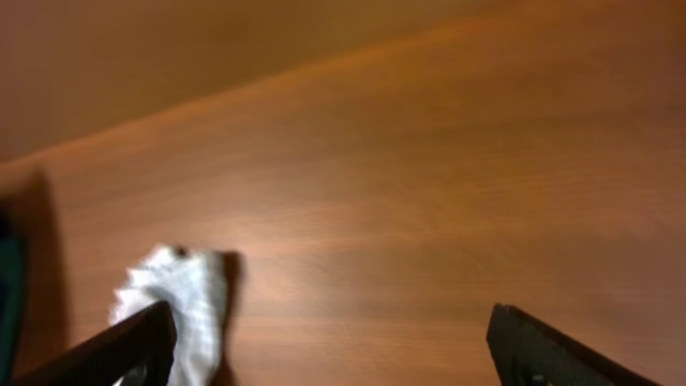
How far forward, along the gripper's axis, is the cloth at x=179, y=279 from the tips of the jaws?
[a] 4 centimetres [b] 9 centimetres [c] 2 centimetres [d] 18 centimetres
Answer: [d] 18 centimetres
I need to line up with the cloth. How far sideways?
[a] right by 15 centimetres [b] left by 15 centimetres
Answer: [b] left by 15 centimetres
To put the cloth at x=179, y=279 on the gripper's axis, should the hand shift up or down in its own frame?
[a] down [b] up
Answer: [a] down
